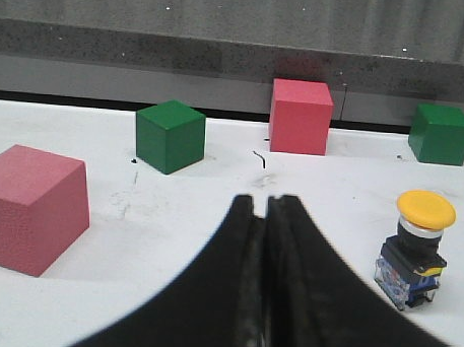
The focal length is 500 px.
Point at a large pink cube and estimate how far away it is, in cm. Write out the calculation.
Pixel: (21, 205)
Endpoints: (4, 266), (35, 149)
Span in the image = sqrt((35 - 4)^2 + (266 - 149)^2) = 121 px
Physical span ≈ 8.2 cm
Distance from the camera = focal length * physical span / span in the image = 500 * 8.2 / 121 = 33.9 cm
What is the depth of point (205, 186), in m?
0.458
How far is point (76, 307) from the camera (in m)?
0.319
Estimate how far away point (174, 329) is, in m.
0.064
